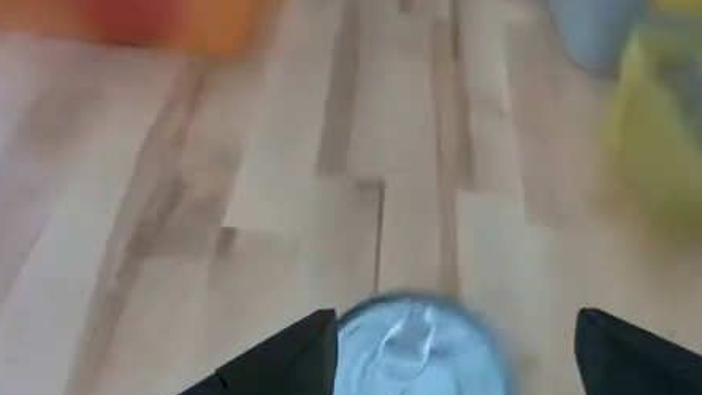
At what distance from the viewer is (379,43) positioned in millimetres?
406

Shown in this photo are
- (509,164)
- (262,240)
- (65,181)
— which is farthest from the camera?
(509,164)

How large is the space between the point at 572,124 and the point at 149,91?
11.41 inches

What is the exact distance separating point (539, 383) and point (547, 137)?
0.589 ft

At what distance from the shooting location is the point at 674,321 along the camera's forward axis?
25.9 cm

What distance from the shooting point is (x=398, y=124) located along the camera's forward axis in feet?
1.146

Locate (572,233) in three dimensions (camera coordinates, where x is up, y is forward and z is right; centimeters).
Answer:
(-2.2, 29.6, 13.4)

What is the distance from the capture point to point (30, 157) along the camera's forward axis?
1.041 feet

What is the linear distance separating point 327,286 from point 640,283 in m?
0.179

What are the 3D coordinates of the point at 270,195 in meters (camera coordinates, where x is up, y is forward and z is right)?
(0.000, 0.307, -0.046)

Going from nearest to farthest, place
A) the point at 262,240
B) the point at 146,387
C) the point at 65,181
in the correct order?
the point at 146,387 < the point at 262,240 < the point at 65,181

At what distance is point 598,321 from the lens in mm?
90

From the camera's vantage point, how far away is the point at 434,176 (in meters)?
0.321

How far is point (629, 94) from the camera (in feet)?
1.021

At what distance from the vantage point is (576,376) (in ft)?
0.783

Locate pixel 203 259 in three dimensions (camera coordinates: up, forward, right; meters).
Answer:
(-0.033, 0.277, -0.076)

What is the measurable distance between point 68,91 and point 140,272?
151 mm

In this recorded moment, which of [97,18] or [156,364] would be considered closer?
[156,364]

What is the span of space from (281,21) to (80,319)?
0.867 ft

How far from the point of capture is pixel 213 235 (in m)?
0.287

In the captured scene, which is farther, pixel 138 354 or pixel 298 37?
pixel 298 37

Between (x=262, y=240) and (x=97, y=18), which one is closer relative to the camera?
(x=262, y=240)

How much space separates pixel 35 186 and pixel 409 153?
0.213 m
